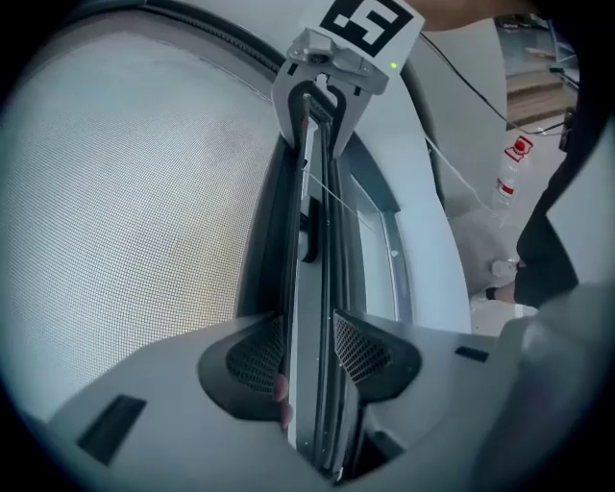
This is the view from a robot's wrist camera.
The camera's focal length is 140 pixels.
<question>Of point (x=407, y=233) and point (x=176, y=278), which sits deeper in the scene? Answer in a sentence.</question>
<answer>Of point (x=407, y=233) and point (x=176, y=278), the more distant from the viewpoint is point (x=407, y=233).</answer>
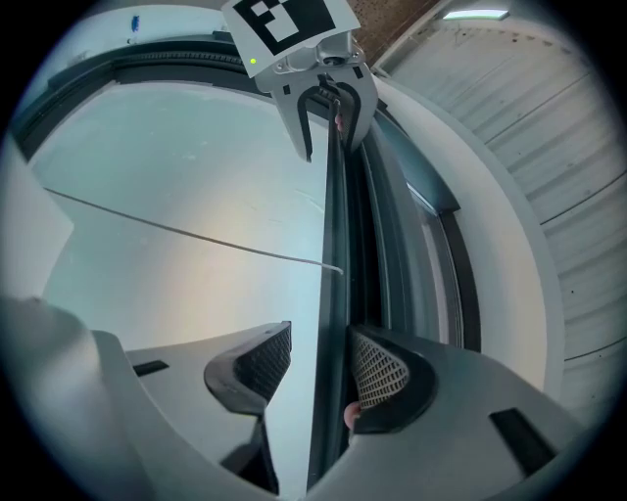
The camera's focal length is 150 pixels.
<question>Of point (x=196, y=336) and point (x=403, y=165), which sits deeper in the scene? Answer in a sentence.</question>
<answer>Of point (x=196, y=336) and point (x=403, y=165), the more distant from the viewpoint is point (x=403, y=165).</answer>
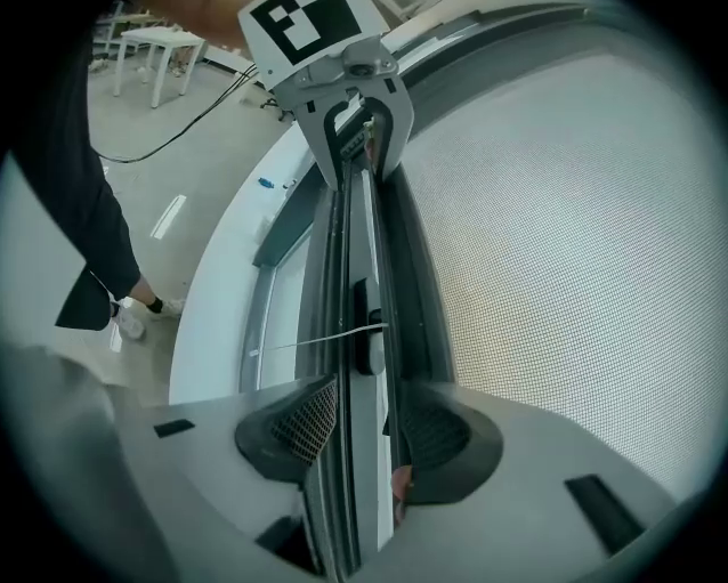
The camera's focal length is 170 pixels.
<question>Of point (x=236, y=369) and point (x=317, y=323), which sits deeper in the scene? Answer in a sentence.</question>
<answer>Of point (x=236, y=369) and point (x=317, y=323), the more distant from the viewpoint is point (x=236, y=369).</answer>
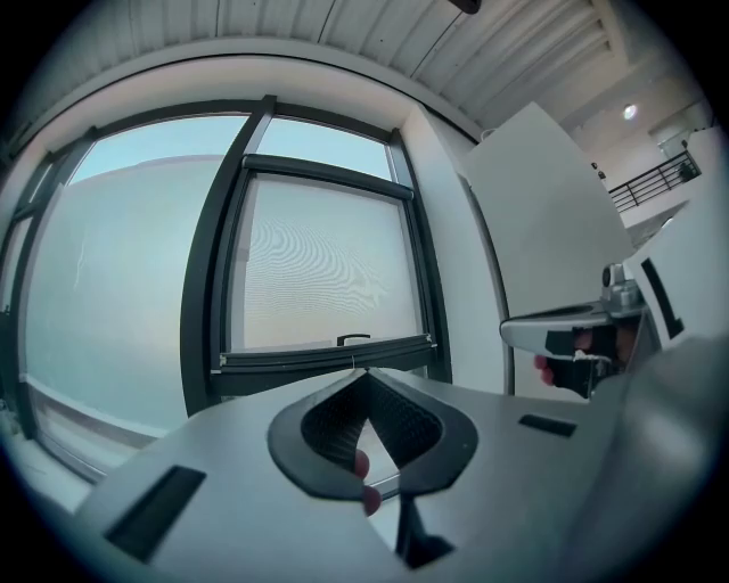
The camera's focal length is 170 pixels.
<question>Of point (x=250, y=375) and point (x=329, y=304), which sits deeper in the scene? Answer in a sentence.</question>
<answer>Of point (x=250, y=375) and point (x=329, y=304), the more distant from the viewpoint is point (x=329, y=304).</answer>
